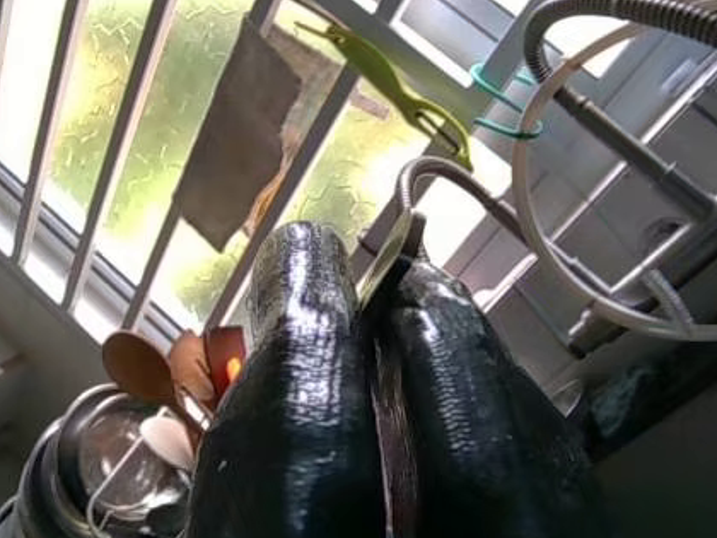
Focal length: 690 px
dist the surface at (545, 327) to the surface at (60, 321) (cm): 66.6
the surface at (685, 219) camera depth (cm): 47.9
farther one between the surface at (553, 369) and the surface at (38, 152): surface at (38, 152)
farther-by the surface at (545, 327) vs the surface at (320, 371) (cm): 50.0
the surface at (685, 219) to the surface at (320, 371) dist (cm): 47.6
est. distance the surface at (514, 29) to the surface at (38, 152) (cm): 60.7
